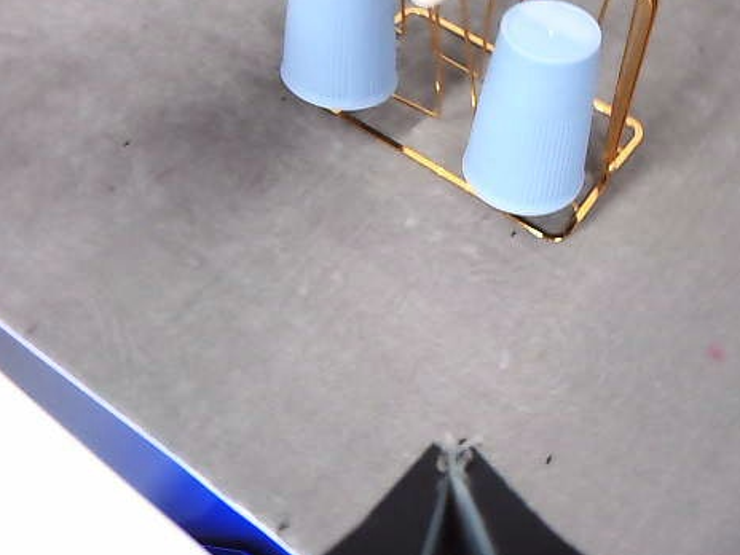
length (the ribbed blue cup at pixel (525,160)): 12.4 cm
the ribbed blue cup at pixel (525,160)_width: 6.6 cm
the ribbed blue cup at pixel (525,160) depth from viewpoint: 42.7 cm
